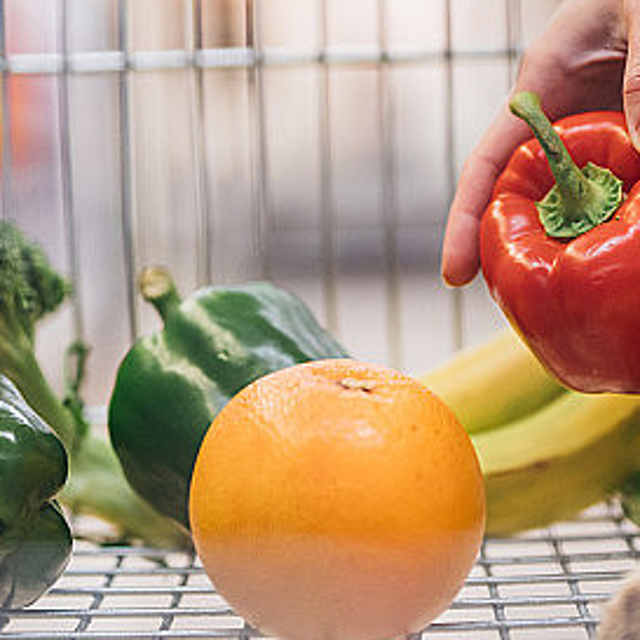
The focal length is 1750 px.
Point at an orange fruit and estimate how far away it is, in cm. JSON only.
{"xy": [336, 505], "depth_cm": 52.6}
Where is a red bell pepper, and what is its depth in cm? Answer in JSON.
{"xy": [613, 254], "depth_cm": 59.4}
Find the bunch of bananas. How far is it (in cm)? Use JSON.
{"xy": [547, 432], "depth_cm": 70.5}
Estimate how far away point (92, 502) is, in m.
0.703
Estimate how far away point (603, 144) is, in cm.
63.0
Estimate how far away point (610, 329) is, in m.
0.601
